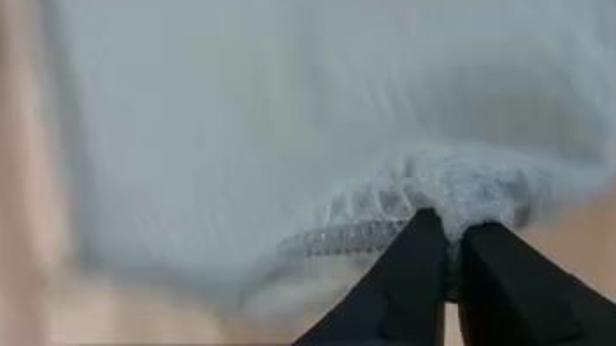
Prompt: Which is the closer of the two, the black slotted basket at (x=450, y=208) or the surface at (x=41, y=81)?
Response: Not in view.

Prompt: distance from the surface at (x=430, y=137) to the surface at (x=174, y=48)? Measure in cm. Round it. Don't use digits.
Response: Nine centimetres.

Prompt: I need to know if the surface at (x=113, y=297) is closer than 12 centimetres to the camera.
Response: No.

